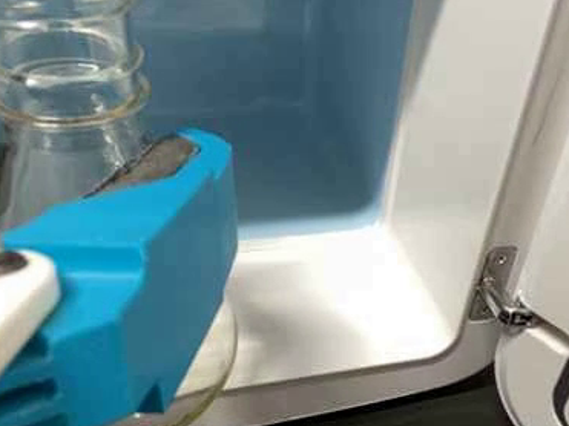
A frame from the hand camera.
sensor-to-spot at pixel (x=307, y=371) distance (metres): 0.239
the spot at pixel (x=401, y=178) depth estimate (metres): 0.279
distance camera to the spot at pixel (x=322, y=313) (metres): 0.263
